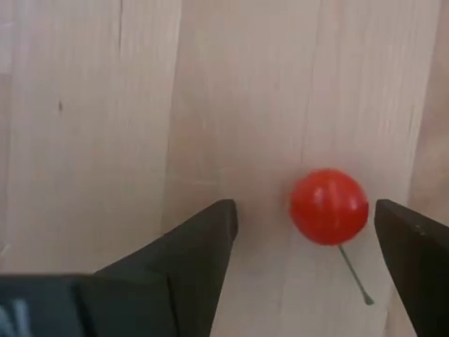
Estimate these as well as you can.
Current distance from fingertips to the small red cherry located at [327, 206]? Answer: Roughly 18 millimetres.
